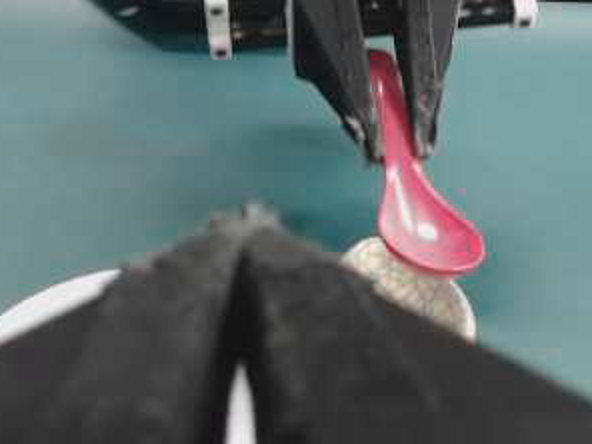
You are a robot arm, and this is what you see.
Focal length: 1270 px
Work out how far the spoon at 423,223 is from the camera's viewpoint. Roughly 48.8 cm from the viewpoint.
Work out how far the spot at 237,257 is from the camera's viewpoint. Roughly 10.6 cm from the viewpoint.
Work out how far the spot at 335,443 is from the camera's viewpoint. Roughly 6.9 cm from the viewpoint.
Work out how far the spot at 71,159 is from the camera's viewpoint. Roughly 61.5 cm from the viewpoint.
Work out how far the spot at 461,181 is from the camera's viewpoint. Roughly 62.2 cm from the viewpoint.
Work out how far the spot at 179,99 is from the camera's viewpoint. Roughly 66.6 cm from the viewpoint.
